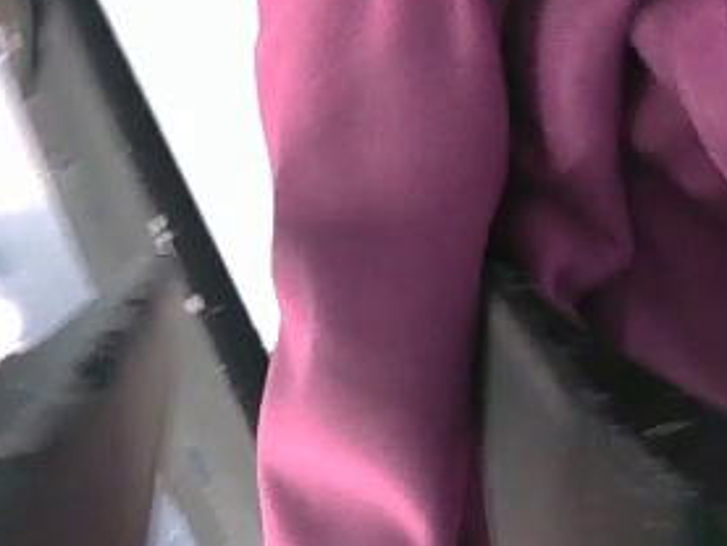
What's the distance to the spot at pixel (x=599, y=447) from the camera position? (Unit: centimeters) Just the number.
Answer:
8.2
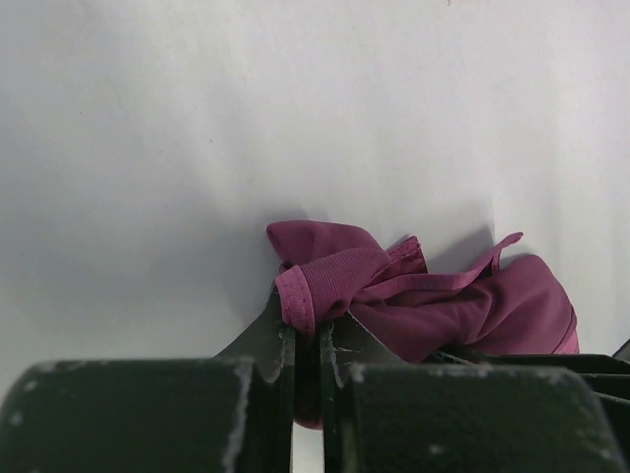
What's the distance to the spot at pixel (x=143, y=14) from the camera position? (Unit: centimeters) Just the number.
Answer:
11.8
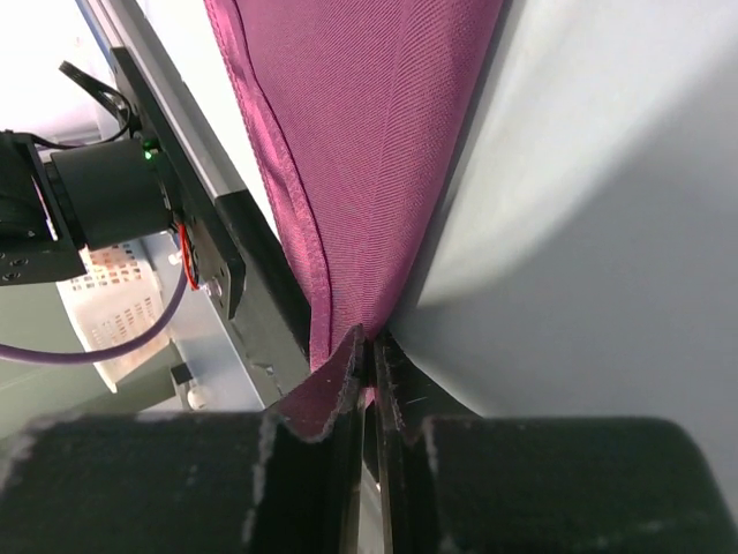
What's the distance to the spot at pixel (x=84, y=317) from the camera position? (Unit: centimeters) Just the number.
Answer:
53.4
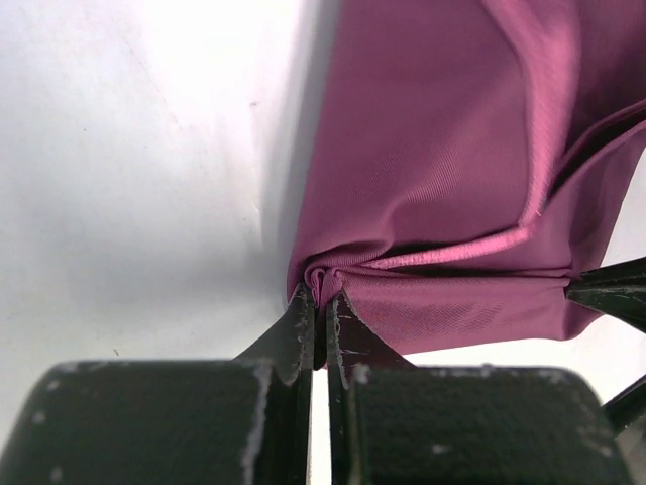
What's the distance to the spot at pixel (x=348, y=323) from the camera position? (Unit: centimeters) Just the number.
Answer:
10.2
